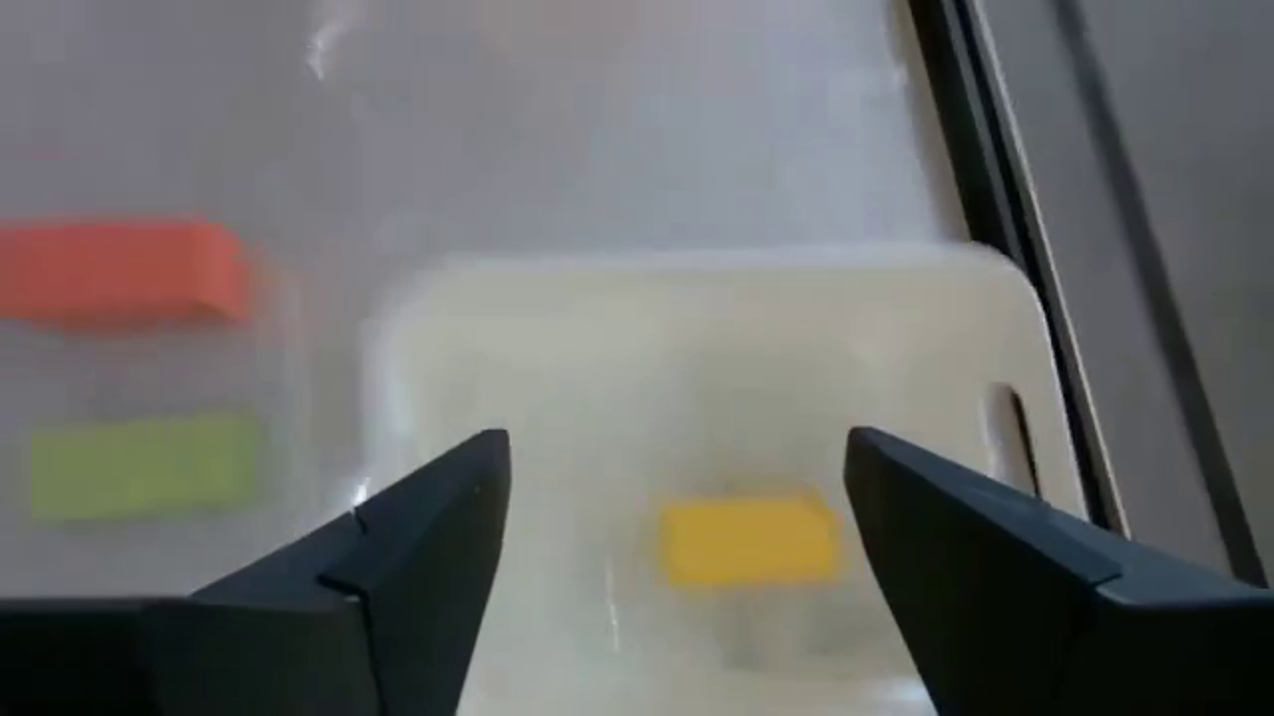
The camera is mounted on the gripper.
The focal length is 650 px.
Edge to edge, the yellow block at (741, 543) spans 0.03m.
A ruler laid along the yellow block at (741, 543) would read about 0.07m.
